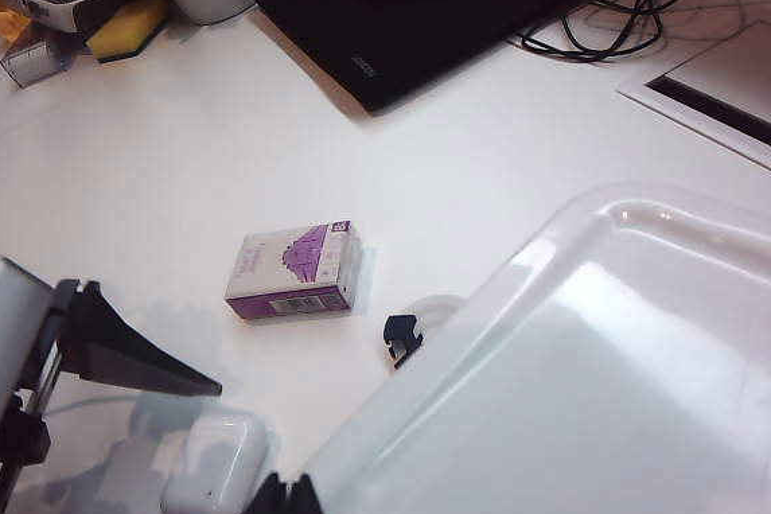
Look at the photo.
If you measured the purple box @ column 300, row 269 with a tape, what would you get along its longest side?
around 7.7 cm
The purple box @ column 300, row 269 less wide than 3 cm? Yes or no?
no
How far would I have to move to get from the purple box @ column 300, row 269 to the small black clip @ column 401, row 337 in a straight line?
around 7.7 cm
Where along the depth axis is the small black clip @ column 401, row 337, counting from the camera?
around 31.1 cm
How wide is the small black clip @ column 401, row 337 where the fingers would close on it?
around 1.7 cm
